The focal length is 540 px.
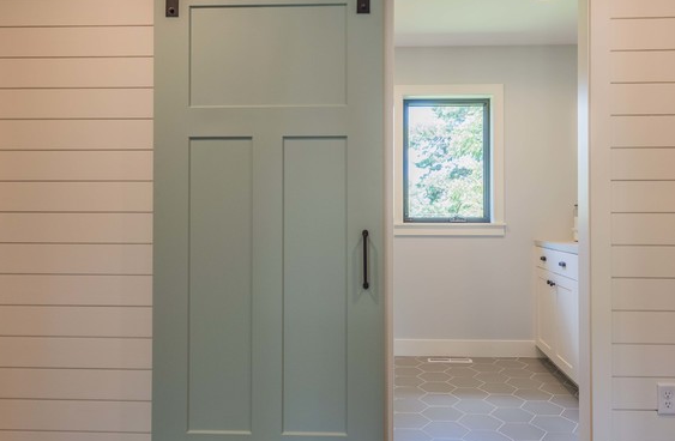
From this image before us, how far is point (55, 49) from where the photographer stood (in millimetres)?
2333

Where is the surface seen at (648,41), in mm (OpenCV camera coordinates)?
(1234, -710, 2071)

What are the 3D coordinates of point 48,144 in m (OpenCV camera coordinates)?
(-1.19, -0.31, 2.33)

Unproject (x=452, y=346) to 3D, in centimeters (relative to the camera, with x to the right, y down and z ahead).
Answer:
(91, 100, 421)

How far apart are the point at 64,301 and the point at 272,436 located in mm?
1025

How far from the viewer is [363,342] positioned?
7.04 feet

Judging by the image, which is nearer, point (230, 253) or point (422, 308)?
point (230, 253)

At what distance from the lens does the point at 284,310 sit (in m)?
2.19

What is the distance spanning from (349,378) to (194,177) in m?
1.01

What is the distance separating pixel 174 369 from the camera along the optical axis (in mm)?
2231

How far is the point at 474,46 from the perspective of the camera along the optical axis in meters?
4.20

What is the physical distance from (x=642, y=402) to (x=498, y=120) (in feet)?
8.53

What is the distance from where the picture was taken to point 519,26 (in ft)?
12.6

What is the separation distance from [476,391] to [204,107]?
2.38 metres

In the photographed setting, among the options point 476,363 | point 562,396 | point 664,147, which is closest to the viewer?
point 664,147

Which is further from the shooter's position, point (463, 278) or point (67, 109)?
point (463, 278)

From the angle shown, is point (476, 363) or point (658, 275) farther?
point (476, 363)

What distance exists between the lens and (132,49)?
7.54 ft

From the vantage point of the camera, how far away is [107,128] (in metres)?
2.30

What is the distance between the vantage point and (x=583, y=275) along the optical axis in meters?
2.17

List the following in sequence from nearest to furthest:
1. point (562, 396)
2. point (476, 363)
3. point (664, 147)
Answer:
point (664, 147), point (562, 396), point (476, 363)

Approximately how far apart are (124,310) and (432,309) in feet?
8.42

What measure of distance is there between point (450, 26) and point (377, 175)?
7.25ft
